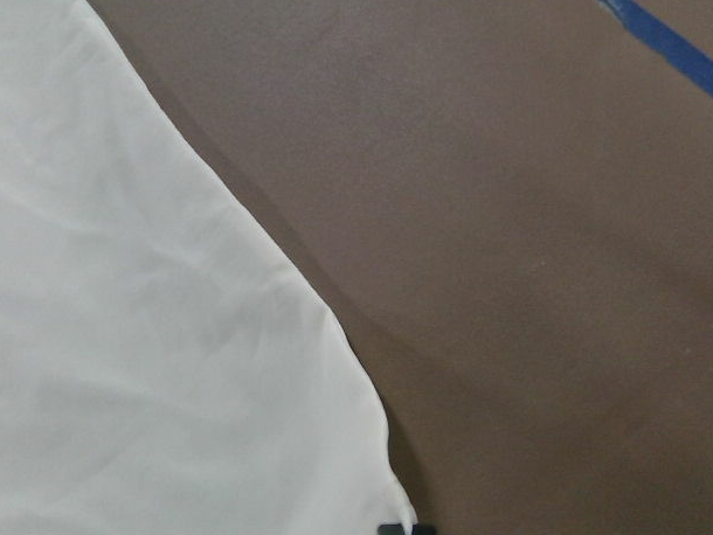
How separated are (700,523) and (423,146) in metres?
0.160

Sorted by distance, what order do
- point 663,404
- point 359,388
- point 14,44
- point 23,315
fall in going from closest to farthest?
point 663,404 → point 359,388 → point 23,315 → point 14,44

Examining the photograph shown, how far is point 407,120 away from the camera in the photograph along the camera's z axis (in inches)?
8.69

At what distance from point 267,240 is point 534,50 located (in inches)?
5.17

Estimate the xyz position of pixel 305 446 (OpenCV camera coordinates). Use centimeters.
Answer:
(-1.9, 6.8, 20.6)

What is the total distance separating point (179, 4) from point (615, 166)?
216 millimetres

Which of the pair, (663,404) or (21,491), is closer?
(663,404)

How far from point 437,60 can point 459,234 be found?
0.246ft

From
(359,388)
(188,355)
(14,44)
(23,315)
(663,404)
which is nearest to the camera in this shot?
(663,404)

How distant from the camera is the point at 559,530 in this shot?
17.8 centimetres

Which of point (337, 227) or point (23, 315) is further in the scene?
point (23, 315)

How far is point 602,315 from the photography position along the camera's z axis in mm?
186

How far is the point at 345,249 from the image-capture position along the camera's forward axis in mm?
218

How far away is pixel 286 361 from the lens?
21.4 centimetres

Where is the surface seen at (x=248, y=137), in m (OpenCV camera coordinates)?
(-0.048, -0.058, 0.241)

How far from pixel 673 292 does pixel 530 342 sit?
0.165 ft

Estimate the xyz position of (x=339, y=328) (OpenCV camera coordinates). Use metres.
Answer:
(-0.007, 0.024, 0.212)

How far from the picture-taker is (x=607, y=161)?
196 millimetres

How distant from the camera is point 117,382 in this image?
0.769 ft

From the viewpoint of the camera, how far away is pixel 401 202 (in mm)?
215

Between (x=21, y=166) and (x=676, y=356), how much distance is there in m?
0.302

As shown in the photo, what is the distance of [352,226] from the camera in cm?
21.9
